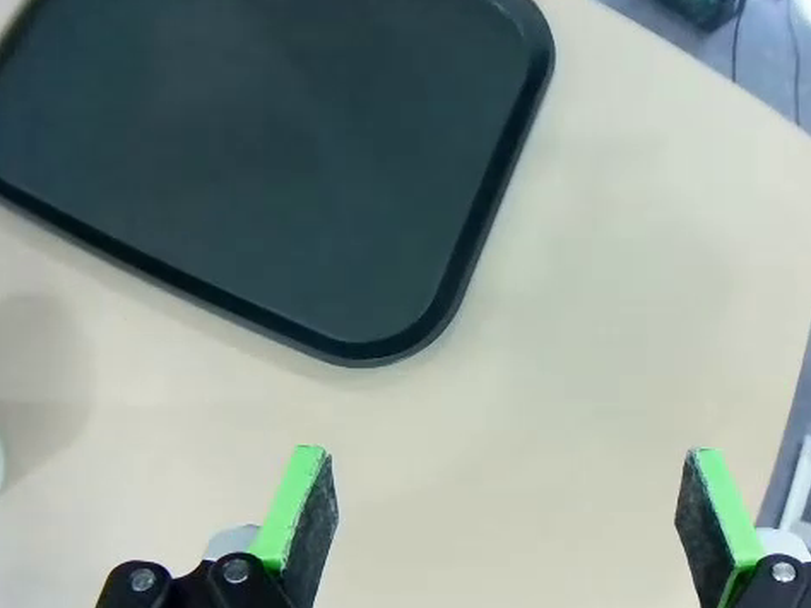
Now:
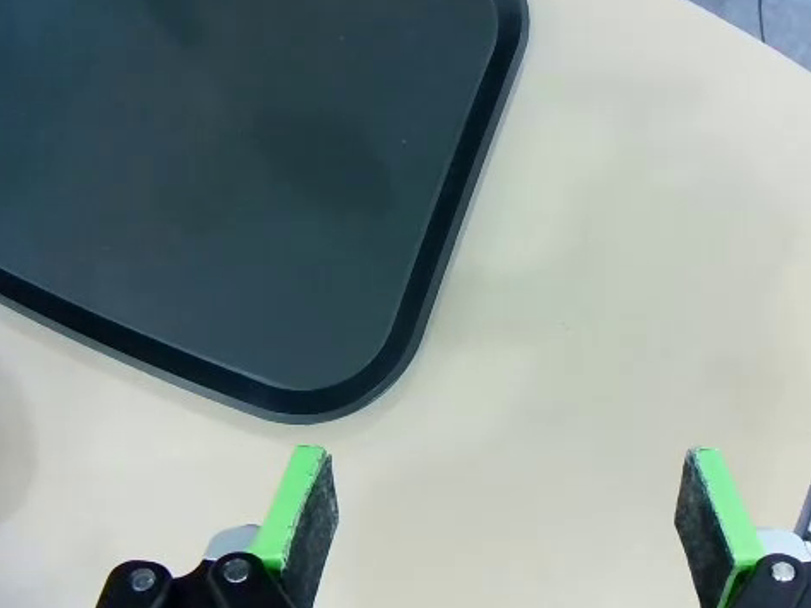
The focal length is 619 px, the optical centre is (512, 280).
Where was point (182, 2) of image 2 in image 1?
[267, 14]
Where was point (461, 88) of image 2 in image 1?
[498, 108]
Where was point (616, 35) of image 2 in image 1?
[622, 74]
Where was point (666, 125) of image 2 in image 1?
[659, 150]
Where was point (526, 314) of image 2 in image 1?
[544, 294]
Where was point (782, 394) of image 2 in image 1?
[752, 377]
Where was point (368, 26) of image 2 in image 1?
[425, 51]
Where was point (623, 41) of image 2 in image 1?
[627, 80]
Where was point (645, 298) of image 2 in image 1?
[640, 288]
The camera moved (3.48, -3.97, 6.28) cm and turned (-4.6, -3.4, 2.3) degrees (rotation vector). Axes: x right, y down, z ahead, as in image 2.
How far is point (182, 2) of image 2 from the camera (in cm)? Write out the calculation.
In image 1: (267, 14)
Lens distortion: too large to triangulate
Depth by eye: about 26.9 cm
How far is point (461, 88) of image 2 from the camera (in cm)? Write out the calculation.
In image 1: (498, 108)
Lens distortion: small
Without the rotation = (498, 108) rotated by (4.6, 3.4, -2.3) degrees = (527, 53)
Disparity in x = 527 - 461 = 66 px
Pixels from centre = 527 - 512 = 15 px
Depth = (focal length * move right - pixels from centre * move ahead) / disparity = (619 * 3.48 - 15 * 6.28) / 66 = (2154.12 - 94.2) / 66 = 2059.92 / 66 = 31.2 cm
